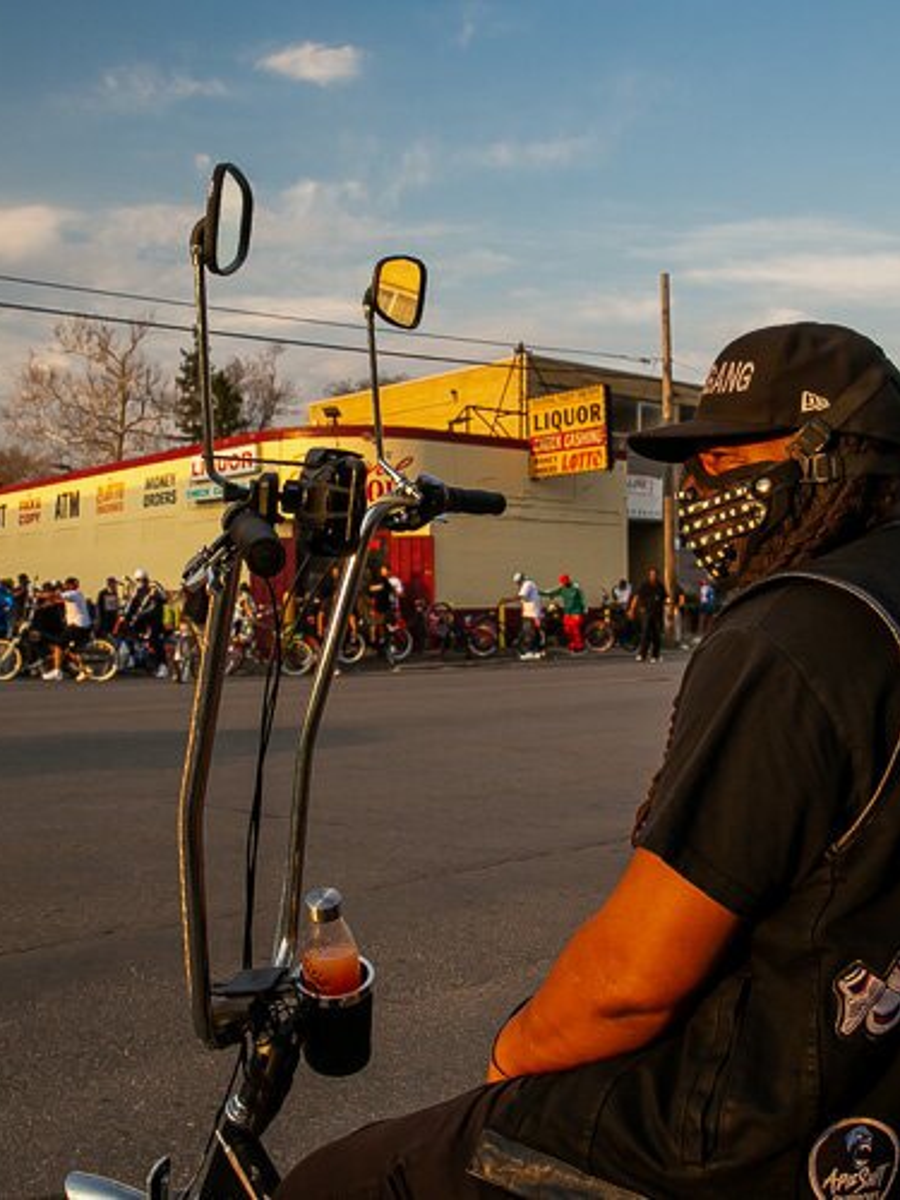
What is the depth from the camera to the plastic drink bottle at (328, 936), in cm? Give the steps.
Edge pixels: (314, 889), (339, 997)
Physical size across the view ≈ 16.9 cm
Size in pixels = √((339 - 314)² + (997 - 889)²) = 111 px
Focal length ≈ 1230 px
Depth = focal length × physical size / size in pixels = 1230 × 16.9 / 111 = 187.3 cm
